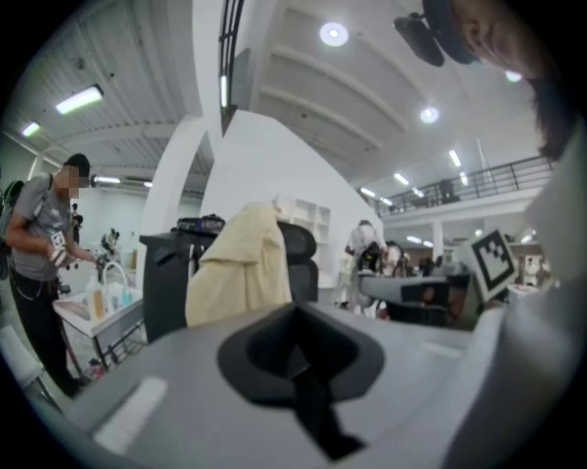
Depth of the chair at [303, 261] from the viewer? 61 centimeters.
Depth of point [190, 285] from the viewer? 27 centimeters.
Depth of the clothing at [241, 265] from the viewer? 31 centimeters.
Depth of point [271, 179] from the viewer? 228 centimeters.
Depth of point [189, 220] from the viewer? 72 centimeters.
Depth of point [375, 167] from the viewer? 511 centimeters.
I want to know how far point [336, 130] is from the camera. 456 centimeters.
